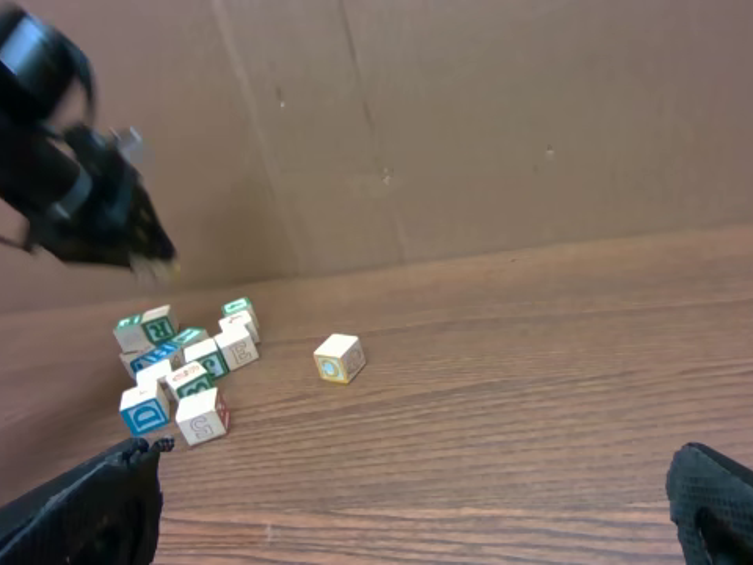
- Sweeping across the picture rightward, which of the blue-lettered cube at (x=143, y=408) or the pale wooden cube at (x=339, y=355) gets touched last?
(A) the blue-lettered cube
(B) the pale wooden cube
- B
- To help a person at the camera spot the pale wooden cube at (x=339, y=355), should I tell them it's left or right of the blue-lettered cube at (x=143, y=408)?
(A) left
(B) right
- B
